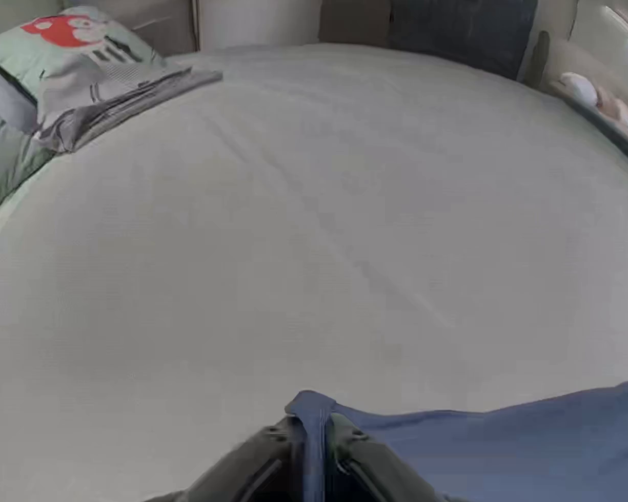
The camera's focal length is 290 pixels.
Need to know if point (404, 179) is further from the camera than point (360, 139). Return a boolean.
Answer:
False
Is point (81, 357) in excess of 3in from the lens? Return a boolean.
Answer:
True
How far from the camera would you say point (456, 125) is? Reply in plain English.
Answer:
Approximately 14.1in.
